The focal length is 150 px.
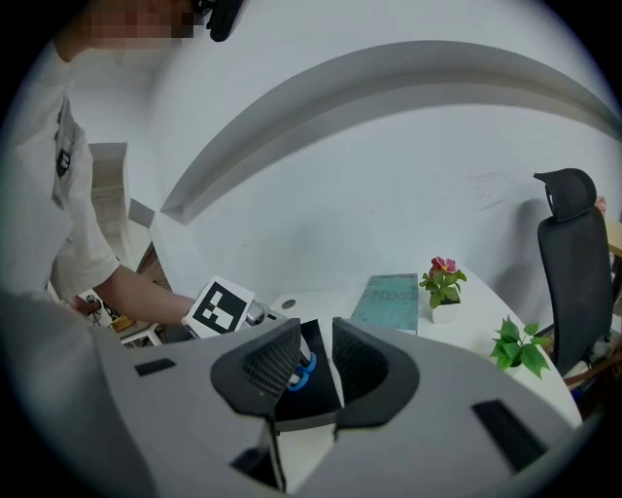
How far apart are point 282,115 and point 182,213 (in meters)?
0.932

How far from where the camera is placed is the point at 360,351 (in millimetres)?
72

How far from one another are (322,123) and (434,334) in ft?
2.225

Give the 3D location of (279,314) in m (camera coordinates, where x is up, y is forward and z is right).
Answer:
(-0.111, 0.229, -0.055)

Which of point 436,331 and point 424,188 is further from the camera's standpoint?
point 424,188

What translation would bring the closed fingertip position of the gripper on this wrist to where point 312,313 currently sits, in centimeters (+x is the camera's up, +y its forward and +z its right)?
(-18.0, 38.7, 0.6)

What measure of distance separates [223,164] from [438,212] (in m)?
0.895

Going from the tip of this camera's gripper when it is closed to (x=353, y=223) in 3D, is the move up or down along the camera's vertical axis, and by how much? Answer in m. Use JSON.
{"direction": "up", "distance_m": 0.137}

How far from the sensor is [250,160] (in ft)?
1.752

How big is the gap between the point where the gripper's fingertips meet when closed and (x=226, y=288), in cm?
12.0

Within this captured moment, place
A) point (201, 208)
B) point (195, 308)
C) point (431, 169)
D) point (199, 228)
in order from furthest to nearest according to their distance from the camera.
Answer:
point (199, 228), point (201, 208), point (431, 169), point (195, 308)

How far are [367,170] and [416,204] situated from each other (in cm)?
19.0

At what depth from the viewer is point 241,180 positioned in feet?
1.898

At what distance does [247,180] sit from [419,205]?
66.1 centimetres

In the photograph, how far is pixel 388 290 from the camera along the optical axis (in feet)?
1.368

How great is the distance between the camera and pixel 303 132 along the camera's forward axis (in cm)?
43.7

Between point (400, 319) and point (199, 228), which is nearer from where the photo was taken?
point (400, 319)

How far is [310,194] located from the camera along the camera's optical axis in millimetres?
506

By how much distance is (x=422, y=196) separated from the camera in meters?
0.388

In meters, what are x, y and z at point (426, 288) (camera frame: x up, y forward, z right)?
(-0.096, 0.289, 0.267)

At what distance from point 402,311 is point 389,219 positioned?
0.938ft

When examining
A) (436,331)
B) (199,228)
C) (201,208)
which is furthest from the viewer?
(199,228)

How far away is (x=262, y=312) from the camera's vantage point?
194mm

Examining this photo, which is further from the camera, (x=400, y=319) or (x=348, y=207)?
(x=348, y=207)

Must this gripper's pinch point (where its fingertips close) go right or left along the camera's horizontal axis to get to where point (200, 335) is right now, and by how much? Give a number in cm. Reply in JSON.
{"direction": "left", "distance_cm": 11.4}

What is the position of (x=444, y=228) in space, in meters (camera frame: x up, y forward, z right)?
(0.065, 0.389, 0.438)

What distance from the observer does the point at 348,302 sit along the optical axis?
0.485 metres
